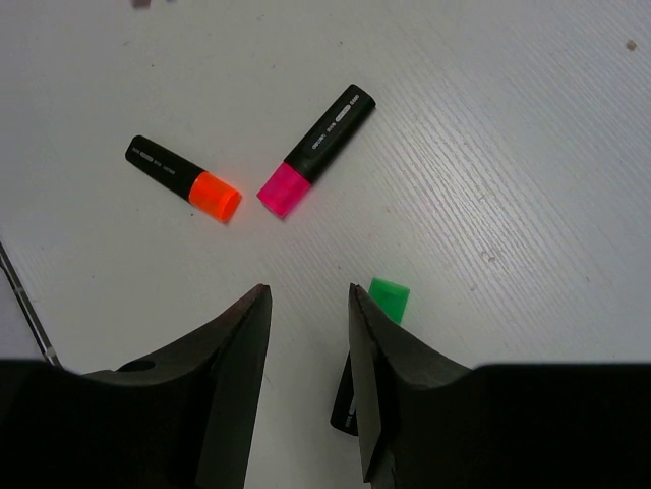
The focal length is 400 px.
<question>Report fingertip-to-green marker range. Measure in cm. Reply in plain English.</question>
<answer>12.4 cm in a straight line.</answer>
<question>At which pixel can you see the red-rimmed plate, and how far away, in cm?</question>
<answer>There isn't a red-rimmed plate in this view.</answer>
